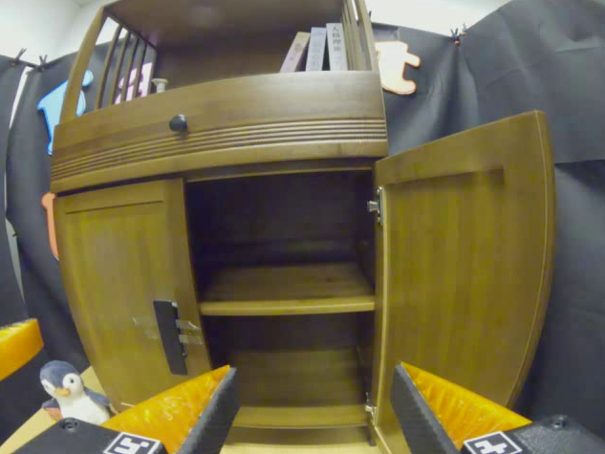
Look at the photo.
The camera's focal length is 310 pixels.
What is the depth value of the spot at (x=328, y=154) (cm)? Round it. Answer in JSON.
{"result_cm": 12}
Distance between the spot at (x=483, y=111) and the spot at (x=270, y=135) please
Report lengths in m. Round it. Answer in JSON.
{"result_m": 0.38}
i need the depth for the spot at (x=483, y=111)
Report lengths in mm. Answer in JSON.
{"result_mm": 351}
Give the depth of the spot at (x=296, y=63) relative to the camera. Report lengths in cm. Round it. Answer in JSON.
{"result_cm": 21}
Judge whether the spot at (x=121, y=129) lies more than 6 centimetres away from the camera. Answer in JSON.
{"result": true}
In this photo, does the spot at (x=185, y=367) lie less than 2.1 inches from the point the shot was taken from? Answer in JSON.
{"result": false}
